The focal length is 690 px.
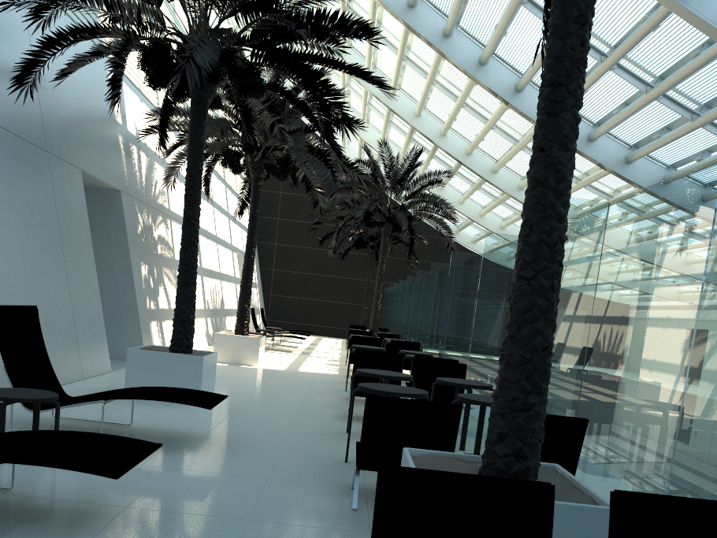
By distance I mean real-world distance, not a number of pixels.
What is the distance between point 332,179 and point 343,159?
375 cm

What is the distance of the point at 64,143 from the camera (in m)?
10.9

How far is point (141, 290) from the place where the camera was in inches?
540

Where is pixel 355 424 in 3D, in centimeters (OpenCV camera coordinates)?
(-4, 201, 877)

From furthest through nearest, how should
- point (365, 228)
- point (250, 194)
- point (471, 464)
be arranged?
point (365, 228) > point (250, 194) > point (471, 464)

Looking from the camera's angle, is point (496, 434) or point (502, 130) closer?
point (496, 434)

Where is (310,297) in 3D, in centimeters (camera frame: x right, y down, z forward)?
(-239, 141, 3414)

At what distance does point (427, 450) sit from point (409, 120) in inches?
729

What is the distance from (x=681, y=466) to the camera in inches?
128

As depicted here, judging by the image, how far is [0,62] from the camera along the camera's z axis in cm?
922

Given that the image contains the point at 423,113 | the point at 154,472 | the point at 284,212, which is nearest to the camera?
the point at 154,472

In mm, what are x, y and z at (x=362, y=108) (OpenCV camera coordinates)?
(145, -5499, 25443)

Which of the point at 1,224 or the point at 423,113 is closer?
the point at 1,224

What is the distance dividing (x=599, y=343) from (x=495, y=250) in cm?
329

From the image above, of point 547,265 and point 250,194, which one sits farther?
point 250,194

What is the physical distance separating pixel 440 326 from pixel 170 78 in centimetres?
764

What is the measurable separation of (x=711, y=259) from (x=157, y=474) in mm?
4145

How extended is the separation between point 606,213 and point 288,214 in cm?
2878

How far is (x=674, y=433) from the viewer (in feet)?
14.1

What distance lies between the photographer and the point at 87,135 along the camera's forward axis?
12070mm

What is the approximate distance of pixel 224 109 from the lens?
589 inches

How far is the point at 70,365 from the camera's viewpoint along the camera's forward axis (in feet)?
31.7

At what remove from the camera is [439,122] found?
72.1 feet
